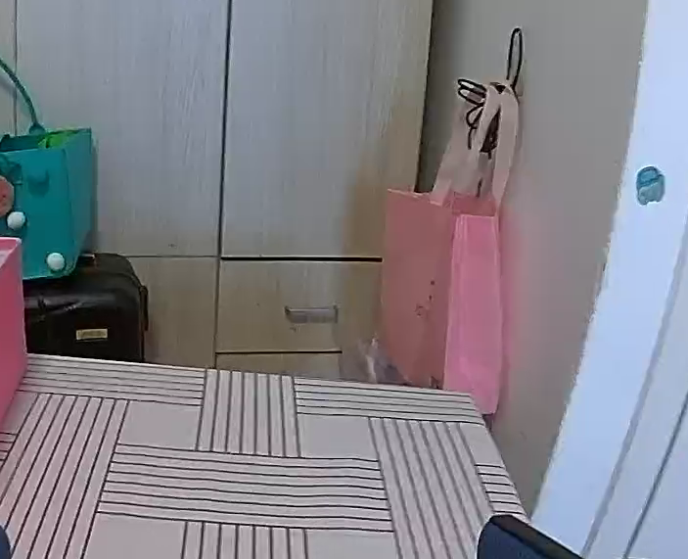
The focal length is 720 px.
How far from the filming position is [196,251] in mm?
1280

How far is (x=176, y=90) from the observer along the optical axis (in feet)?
3.85

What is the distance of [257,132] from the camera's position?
1.24 meters

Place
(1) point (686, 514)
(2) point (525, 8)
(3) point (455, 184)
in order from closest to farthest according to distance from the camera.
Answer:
(1) point (686, 514) → (2) point (525, 8) → (3) point (455, 184)

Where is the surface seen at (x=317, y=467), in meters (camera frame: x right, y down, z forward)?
(-0.017, 0.127, 0.486)

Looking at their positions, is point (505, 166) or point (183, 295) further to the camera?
point (183, 295)

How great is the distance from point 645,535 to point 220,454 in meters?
0.61

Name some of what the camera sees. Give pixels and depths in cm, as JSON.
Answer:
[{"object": "dark suitcase", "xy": [86, 310], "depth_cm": 103.8}]

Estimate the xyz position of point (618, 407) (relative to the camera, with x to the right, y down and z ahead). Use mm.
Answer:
(305, 133, 760)

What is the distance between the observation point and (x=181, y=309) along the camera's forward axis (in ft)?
4.30

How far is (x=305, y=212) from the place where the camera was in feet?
4.28

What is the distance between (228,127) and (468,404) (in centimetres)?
77.4

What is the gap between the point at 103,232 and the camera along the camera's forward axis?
4.012 feet

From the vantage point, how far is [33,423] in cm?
48.3

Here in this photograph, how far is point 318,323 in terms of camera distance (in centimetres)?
139.0

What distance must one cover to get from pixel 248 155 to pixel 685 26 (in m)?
0.79

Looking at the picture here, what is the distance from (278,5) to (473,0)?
0.32 m

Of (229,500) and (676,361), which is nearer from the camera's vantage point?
(229,500)
